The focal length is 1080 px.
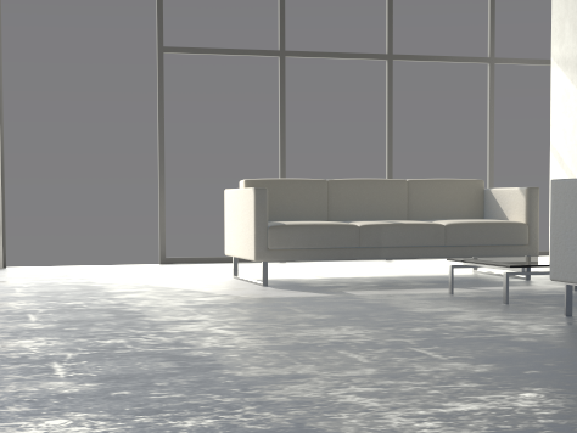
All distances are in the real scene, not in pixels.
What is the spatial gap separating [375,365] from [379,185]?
4.03 m

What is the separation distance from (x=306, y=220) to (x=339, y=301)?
171 centimetres

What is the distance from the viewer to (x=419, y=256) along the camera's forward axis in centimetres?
670

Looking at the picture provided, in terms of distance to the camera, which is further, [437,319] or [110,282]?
[110,282]

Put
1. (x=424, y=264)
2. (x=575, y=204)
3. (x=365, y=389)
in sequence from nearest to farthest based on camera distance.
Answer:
(x=365, y=389) → (x=575, y=204) → (x=424, y=264)

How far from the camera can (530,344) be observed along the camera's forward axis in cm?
376

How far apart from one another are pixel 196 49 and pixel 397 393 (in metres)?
6.42

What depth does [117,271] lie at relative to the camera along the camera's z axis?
25.8ft

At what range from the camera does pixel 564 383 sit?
2.95 m

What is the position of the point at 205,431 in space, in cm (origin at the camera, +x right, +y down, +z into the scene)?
(-18, 47, 234)

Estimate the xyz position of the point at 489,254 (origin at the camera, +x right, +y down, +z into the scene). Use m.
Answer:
(1.27, 0.24, 6.83)

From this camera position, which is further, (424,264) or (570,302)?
(424,264)

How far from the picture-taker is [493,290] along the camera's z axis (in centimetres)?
611

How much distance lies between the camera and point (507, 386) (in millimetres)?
2911

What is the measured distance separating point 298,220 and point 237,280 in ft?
1.87

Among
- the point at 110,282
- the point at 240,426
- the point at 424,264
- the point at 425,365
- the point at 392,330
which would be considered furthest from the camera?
the point at 424,264

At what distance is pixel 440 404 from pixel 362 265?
587 centimetres

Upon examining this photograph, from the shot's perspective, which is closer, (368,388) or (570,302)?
(368,388)

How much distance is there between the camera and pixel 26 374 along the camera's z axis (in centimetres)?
314

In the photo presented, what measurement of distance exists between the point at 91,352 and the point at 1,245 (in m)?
4.95

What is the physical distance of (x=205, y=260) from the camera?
29.2 feet

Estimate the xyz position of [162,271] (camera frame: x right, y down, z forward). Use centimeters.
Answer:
(-92, 41, 785)

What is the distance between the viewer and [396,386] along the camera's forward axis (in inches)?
115
